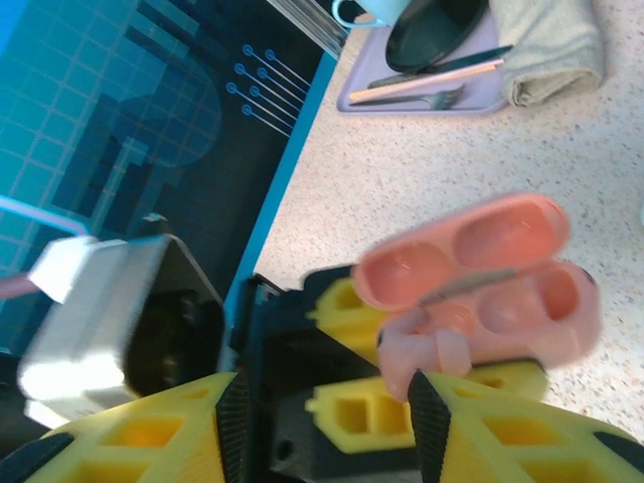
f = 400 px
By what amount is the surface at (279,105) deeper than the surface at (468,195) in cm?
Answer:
~33.7 centimeters
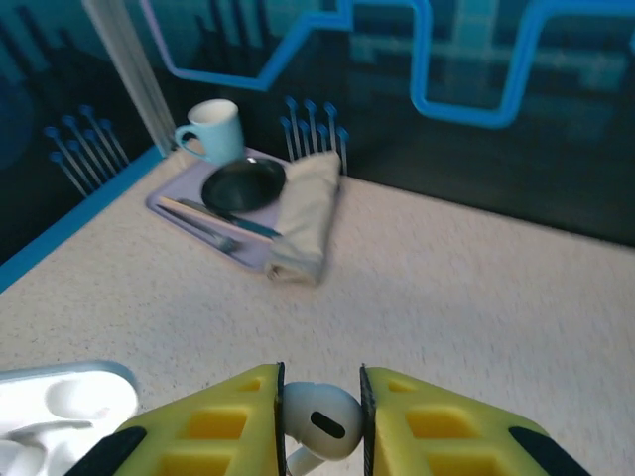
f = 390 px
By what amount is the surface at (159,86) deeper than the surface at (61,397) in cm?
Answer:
~64.5 centimeters
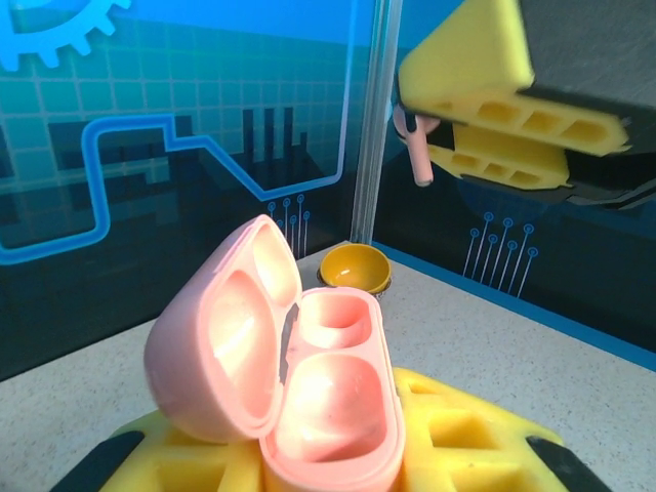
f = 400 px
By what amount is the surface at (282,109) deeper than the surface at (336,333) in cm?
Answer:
~57.9 centimeters
